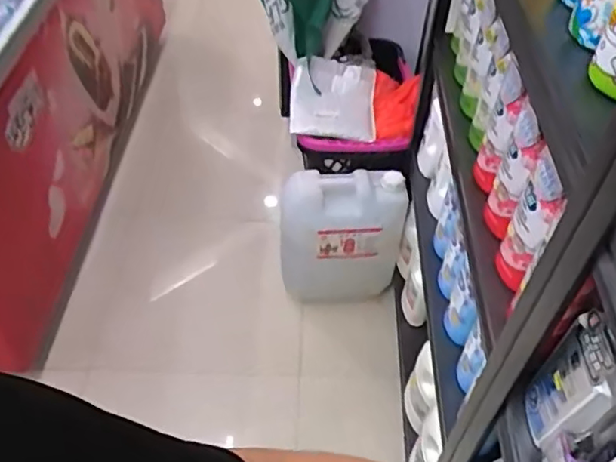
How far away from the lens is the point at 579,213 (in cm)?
58.4

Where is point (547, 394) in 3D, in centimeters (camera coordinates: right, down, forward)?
(29.2, 19.9, 71.2)

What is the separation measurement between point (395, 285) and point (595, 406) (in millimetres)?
1285

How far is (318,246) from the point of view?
174.4cm

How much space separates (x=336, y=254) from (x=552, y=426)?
1106 mm

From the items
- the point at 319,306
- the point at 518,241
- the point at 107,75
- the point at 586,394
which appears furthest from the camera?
the point at 107,75

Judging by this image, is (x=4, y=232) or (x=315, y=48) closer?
(x=4, y=232)

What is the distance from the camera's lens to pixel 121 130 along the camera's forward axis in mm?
2489

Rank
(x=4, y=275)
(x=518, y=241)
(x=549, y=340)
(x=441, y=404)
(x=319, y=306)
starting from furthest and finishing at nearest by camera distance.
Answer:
1. (x=319, y=306)
2. (x=4, y=275)
3. (x=441, y=404)
4. (x=518, y=241)
5. (x=549, y=340)

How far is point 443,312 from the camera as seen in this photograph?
1.29m

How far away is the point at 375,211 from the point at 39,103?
38.68 inches

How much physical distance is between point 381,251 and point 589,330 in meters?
1.18

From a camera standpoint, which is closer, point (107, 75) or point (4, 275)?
point (4, 275)

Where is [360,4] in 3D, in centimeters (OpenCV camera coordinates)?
(17.5, -74.8, 197.0)

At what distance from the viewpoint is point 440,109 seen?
1.49 meters

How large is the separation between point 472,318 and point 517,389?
35.6 centimetres

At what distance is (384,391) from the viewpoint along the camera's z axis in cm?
175.1

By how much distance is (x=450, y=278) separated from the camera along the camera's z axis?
126.2cm

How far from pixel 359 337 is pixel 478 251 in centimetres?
81.3

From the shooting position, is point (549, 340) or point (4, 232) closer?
point (549, 340)

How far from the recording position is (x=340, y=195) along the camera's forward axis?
1.69 metres

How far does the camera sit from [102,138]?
2.39 m

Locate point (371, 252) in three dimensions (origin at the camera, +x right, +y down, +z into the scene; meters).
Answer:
(0.192, 0.064, 1.779)
